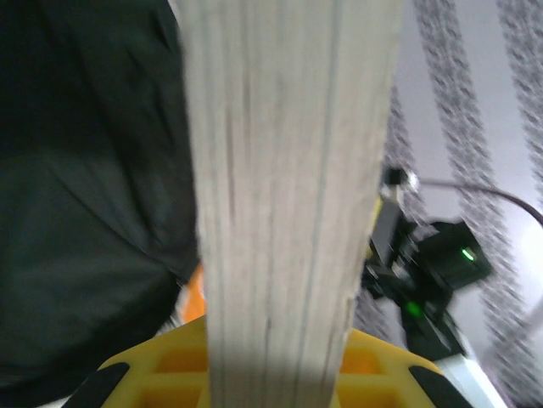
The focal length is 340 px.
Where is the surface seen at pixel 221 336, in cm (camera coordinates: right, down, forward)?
(-0.7, 2.1, 5.4)

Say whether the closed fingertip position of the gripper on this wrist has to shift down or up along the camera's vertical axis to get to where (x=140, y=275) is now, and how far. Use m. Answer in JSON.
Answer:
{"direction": "down", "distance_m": 0.035}

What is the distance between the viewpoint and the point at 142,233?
1.095ft

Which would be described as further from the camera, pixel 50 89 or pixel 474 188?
pixel 474 188

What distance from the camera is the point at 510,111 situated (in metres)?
0.631

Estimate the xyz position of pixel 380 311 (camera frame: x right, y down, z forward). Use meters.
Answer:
(0.263, 0.240, 0.763)

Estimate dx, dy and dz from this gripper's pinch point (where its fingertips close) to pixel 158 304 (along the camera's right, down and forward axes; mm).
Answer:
(-116, 70, 261)

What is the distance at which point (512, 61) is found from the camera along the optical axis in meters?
0.620

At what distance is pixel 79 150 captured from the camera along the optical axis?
0.936ft

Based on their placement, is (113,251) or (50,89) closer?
(50,89)

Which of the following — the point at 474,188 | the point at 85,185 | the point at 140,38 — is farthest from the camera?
the point at 474,188

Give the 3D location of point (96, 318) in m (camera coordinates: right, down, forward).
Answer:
(-0.152, 0.100, 0.297)

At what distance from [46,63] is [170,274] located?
0.740 ft

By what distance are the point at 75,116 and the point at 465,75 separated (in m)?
0.690

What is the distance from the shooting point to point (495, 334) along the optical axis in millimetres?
693

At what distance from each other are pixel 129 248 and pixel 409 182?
306 mm

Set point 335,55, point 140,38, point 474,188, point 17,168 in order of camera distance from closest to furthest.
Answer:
point 335,55 → point 17,168 → point 140,38 → point 474,188

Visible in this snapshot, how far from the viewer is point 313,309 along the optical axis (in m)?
0.052

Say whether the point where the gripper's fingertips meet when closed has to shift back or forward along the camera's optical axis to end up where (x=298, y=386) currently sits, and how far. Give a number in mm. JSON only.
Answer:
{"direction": "back", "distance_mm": 37}

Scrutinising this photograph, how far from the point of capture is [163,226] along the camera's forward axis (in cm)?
36.0

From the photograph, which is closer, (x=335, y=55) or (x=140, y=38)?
(x=335, y=55)

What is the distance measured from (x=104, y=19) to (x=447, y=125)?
2.081 ft

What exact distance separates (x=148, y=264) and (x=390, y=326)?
620 millimetres

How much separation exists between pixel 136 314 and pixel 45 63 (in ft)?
0.772

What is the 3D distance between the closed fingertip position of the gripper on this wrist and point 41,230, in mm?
237

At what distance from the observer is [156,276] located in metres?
0.350

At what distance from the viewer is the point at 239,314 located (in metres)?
0.052
